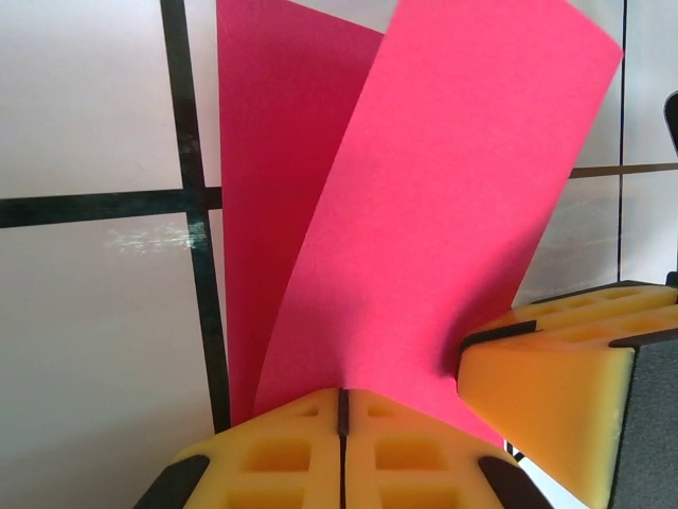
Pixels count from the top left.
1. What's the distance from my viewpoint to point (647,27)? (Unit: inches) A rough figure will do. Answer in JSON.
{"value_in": 8}
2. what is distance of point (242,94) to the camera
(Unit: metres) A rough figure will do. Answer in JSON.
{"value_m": 0.08}
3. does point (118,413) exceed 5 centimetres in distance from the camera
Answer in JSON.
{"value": true}
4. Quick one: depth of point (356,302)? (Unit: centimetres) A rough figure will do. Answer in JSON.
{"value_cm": 9}
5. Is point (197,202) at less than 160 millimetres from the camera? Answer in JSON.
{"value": true}
